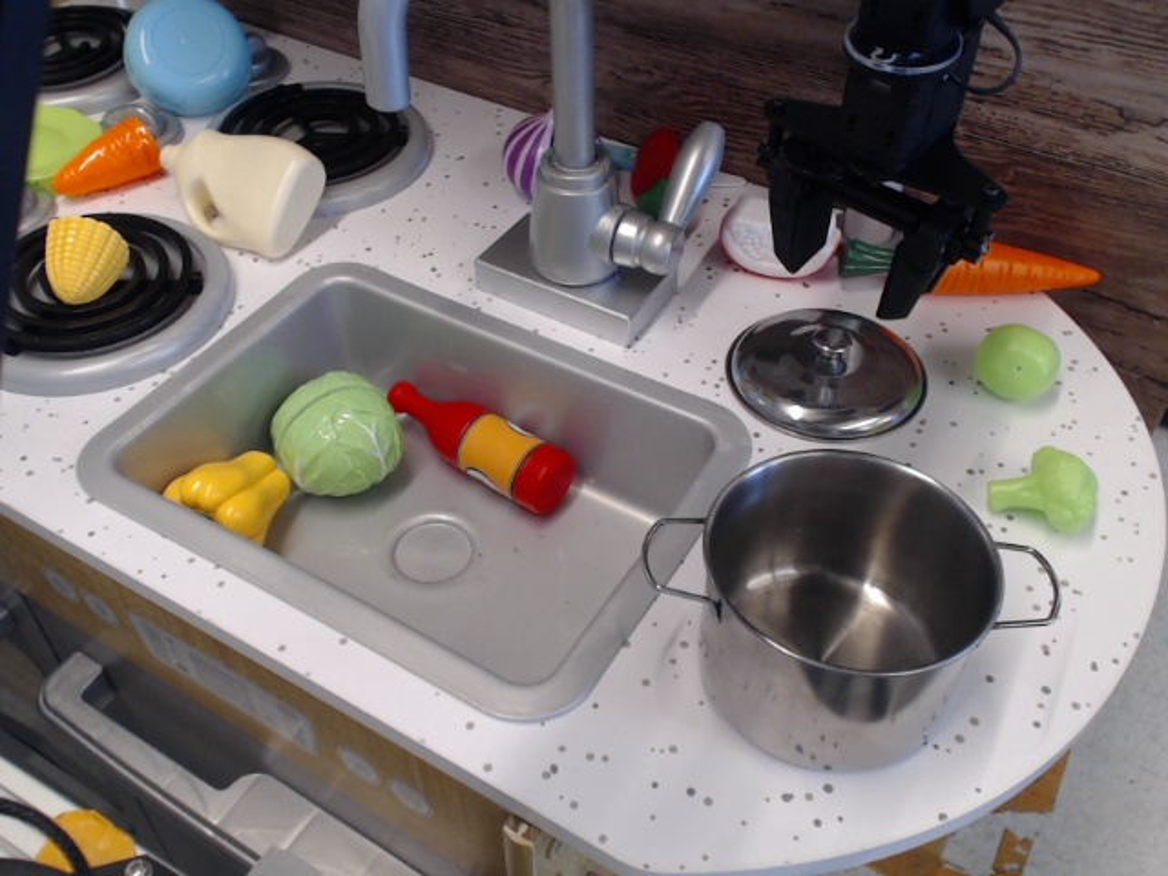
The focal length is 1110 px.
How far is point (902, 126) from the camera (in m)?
0.399
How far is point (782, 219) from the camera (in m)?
0.461
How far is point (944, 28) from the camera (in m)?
0.375
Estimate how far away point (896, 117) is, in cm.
39.9
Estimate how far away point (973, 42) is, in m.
0.404
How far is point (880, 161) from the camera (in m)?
0.414
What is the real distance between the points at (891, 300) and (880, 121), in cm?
7.6
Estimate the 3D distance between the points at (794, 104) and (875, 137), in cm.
4.7
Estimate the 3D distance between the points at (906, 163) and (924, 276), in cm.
4.4
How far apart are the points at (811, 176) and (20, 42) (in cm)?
35.2
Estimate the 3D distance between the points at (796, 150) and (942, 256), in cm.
7.2
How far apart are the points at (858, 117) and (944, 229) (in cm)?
5.2
